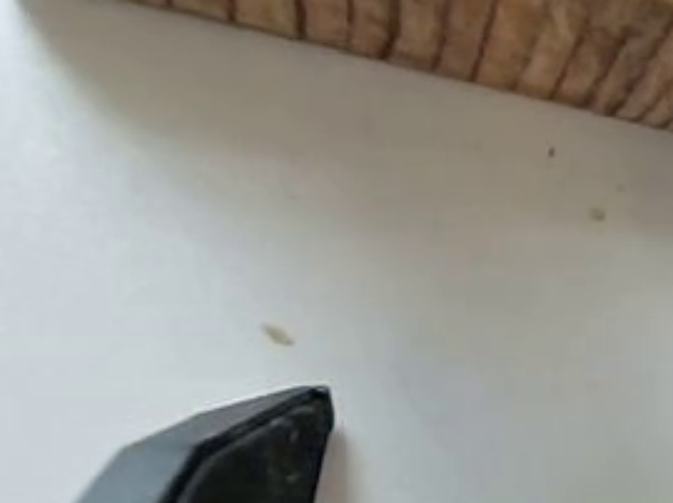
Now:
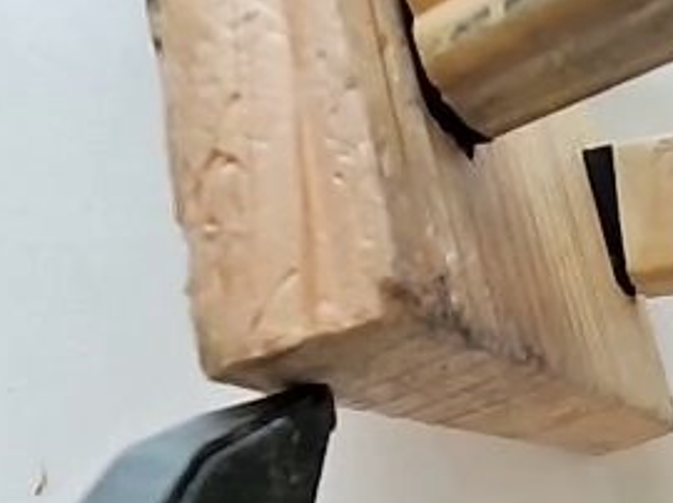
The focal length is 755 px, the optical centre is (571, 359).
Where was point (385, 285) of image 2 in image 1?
moved
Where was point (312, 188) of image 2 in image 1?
moved
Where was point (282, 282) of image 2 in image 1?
moved
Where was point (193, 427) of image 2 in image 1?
on the gripper
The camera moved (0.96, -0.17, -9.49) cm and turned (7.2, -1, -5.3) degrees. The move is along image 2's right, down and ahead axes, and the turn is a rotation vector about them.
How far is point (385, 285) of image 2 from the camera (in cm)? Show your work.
Match in image 1: it moved, so can't triangulate
Estimated depth ≈ 7.0 cm
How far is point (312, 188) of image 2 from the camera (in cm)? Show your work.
Match in image 1: it moved, so can't triangulate
Estimated depth ≈ 7.3 cm
